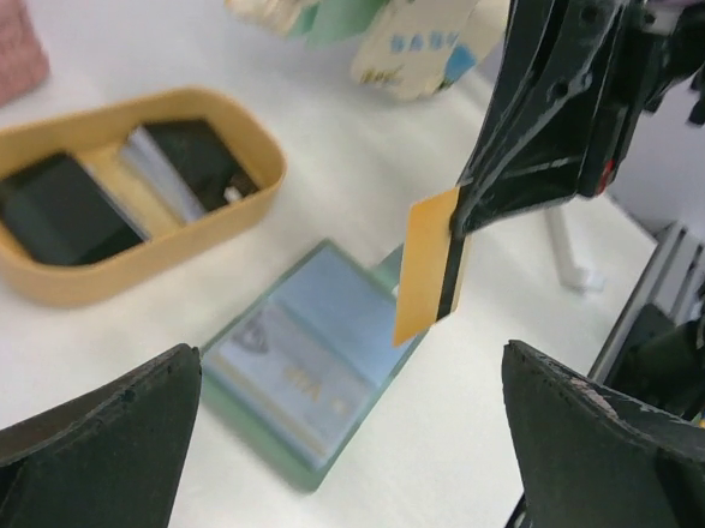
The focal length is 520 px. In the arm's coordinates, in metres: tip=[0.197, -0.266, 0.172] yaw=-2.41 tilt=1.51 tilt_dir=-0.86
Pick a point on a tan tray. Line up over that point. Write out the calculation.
Tan tray: at (88, 135)
Going straight down, the gripper lands at: (227, 493)
Gap right in the picture ≈ -0.122 m
Gap up in the picture ≈ 0.196 m
Picture right, in the arm's axes = (cos(yaw), sin(yaw)) = (cos(-2.41), sin(-2.41)) = (-0.744, -0.668)
Picture up, in the arm's axes = (-sin(yaw), cos(yaw)) = (0.668, -0.744)
Move = gap right × picture right + gap up × picture up = -0.122 × (-0.744, -0.668) + 0.196 × (0.668, -0.744) = (0.222, -0.064) m
Goal = tip + move = (0.197, -0.266) + (0.222, -0.064) = (0.419, -0.330) m
Distance to move = √(0.222² + (-0.064)²) = 0.231 m
Already lined up (within 0.02 m)? 0.231 ≥ 0.02, so no
